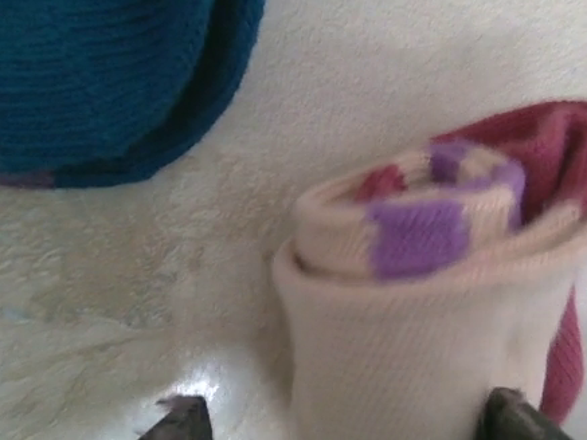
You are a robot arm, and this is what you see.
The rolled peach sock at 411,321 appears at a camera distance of 75mm.
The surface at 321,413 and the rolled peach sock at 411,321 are 24mm apart.
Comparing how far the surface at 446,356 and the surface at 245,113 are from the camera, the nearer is the surface at 446,356.
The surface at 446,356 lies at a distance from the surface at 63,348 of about 72mm.
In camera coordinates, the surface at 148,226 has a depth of 104mm.
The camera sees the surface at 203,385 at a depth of 114mm.
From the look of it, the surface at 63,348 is 103mm from the camera.
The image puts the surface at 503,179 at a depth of 81mm.
